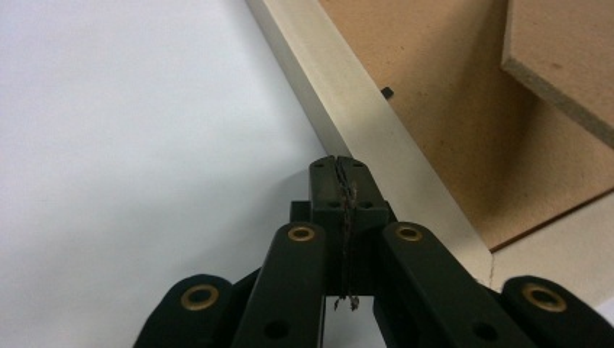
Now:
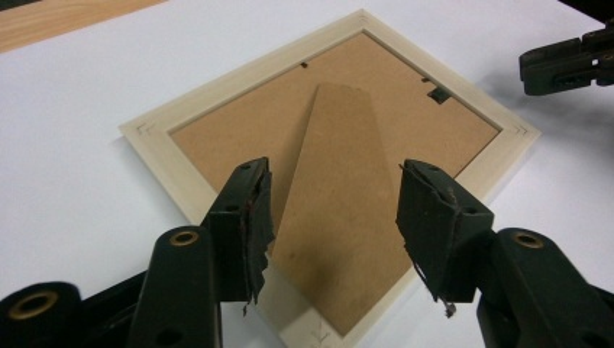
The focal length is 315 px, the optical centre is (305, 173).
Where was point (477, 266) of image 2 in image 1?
on the gripper
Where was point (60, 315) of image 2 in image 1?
on the gripper
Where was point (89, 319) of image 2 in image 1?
on the gripper
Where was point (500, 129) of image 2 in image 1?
out of view
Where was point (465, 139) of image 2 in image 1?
out of view
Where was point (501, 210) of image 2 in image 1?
out of view
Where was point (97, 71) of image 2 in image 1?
out of view
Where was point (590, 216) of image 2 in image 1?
out of view
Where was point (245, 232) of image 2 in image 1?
on the gripper
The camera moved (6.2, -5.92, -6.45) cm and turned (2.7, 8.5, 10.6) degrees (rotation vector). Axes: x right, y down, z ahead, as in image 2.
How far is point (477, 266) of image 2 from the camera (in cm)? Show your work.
In image 1: it moves with the camera, so can't triangulate
Depth ≈ 7.6 cm
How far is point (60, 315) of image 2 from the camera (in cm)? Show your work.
In image 1: it moves with the camera, so can't triangulate
Depth ≈ 5.3 cm
